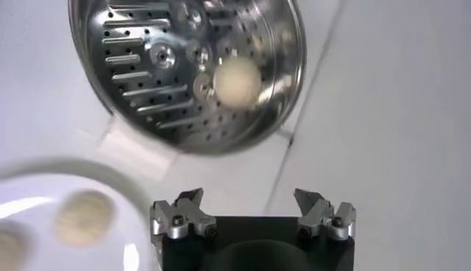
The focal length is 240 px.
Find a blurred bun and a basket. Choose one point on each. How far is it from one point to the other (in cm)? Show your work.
Blurred bun: pixel (85, 216), depth ≈ 40.5 cm
Basket: pixel (148, 67), depth ≈ 32.8 cm
Difference in the image plane ≈ 26.3 cm
Depth difference = 40.5 - 32.8 = 7.7 cm
Total distance = sqrt(difference in the image plane^2 + depth difference^2) = sqrt(26.3^2 + 7.7^2) = 27.4 cm
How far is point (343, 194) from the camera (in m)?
0.677
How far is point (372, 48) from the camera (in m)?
0.728
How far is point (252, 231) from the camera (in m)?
0.150
